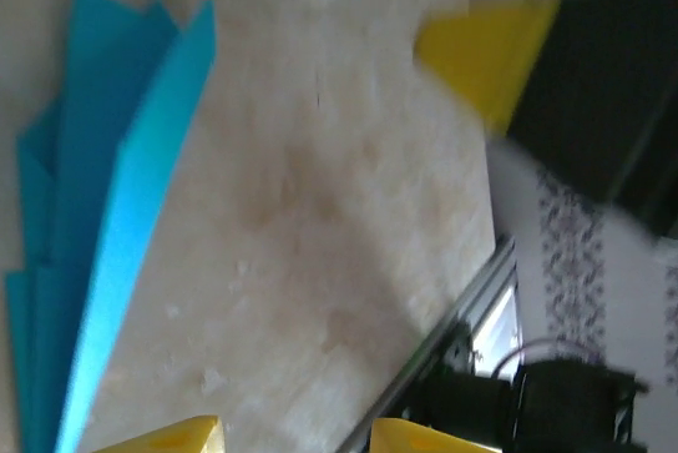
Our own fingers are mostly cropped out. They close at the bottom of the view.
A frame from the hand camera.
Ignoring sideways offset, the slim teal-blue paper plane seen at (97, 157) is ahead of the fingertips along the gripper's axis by 10.9 centimeters.
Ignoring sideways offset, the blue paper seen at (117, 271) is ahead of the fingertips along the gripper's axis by 8.9 centimeters.
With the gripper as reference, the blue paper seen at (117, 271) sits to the left.
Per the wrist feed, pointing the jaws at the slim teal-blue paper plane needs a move up.
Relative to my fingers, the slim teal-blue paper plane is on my left.
